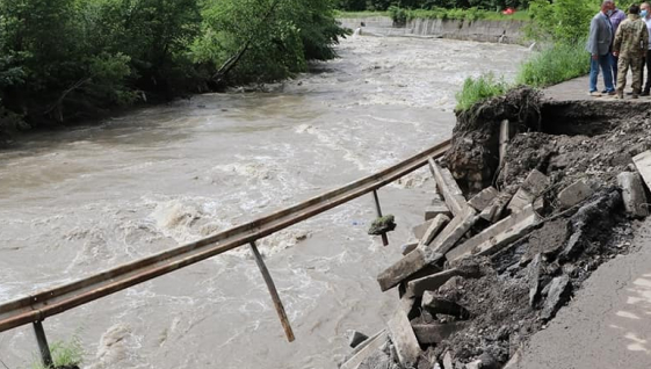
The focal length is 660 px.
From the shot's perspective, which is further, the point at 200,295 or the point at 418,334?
the point at 200,295

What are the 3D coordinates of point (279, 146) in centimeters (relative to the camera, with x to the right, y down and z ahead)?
(-131, -107, 1866)

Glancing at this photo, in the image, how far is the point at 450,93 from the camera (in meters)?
25.5

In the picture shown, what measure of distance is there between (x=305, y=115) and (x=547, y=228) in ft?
59.3

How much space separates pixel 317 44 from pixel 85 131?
18.3 m

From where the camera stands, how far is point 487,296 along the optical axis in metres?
5.71

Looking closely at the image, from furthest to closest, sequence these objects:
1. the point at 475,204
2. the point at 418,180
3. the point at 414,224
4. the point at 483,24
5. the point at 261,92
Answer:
1. the point at 483,24
2. the point at 261,92
3. the point at 418,180
4. the point at 414,224
5. the point at 475,204

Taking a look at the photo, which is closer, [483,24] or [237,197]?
[237,197]

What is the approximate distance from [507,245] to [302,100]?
21.6m

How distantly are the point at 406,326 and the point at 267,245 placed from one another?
5.78m

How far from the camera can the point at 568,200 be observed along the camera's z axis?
671cm

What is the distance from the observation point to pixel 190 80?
30207mm

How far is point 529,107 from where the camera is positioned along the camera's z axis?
10142 millimetres

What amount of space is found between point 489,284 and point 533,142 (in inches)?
168

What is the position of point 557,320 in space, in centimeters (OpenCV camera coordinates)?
(161, 95, 455)

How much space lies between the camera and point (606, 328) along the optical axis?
4321 mm

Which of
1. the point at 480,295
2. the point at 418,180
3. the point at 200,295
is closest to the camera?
the point at 480,295

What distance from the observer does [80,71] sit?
79.2 ft

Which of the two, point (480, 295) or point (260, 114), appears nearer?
point (480, 295)

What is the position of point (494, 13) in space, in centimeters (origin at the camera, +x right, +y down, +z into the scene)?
(1485, -1500, 5760)

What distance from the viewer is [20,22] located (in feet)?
71.4

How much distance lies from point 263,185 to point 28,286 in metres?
5.91

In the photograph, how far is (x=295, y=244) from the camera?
37.7 feet
